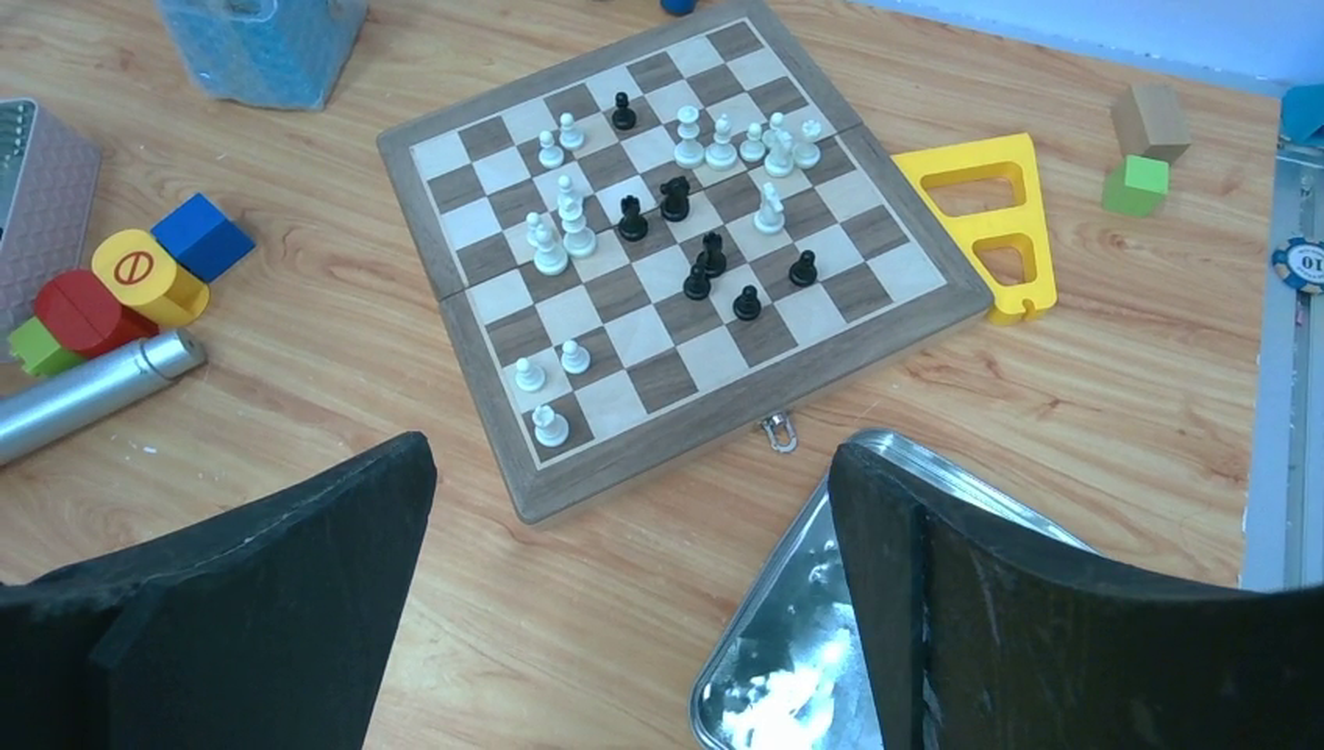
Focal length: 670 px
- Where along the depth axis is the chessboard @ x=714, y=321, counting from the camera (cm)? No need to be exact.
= 38
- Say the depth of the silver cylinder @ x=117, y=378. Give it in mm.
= 382
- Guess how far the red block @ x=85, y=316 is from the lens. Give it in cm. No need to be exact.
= 39
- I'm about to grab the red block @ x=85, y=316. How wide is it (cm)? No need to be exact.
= 4
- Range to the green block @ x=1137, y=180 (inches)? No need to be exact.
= 16
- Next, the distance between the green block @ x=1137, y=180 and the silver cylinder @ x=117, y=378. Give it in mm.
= 613
